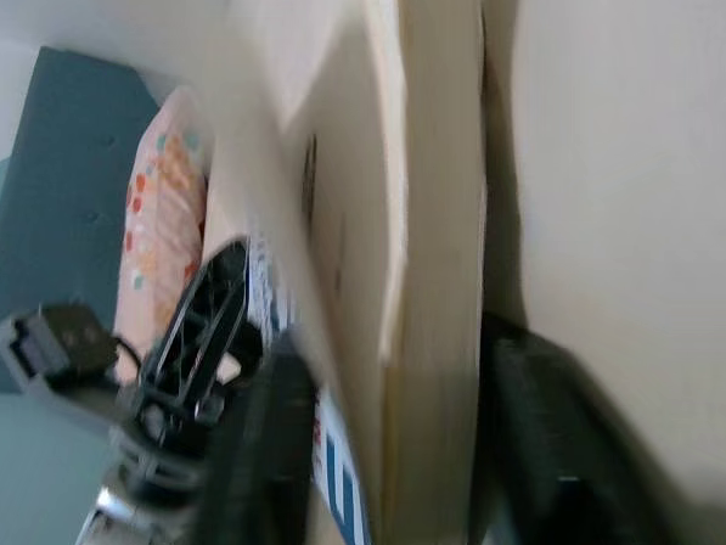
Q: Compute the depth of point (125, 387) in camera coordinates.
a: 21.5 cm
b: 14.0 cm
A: a
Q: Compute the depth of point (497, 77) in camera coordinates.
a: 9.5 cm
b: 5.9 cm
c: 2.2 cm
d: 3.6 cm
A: a
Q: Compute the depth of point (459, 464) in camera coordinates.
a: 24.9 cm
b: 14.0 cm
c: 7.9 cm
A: c
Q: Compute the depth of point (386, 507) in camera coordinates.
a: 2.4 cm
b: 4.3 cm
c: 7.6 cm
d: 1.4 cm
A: c
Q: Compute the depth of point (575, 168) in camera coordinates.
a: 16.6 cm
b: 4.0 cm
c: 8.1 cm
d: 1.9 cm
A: c
